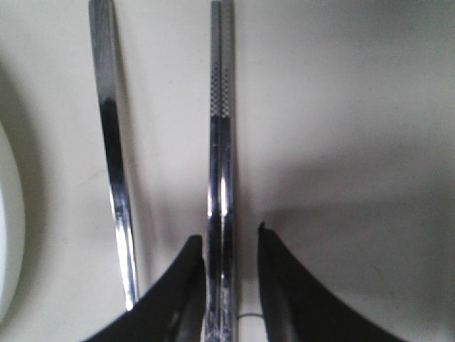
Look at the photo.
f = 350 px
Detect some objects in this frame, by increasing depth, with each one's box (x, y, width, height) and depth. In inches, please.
metal chopstick: [89, 0, 50, 311]; 5.3 in
metal chopstick: [205, 0, 32, 342]; 5.4 in

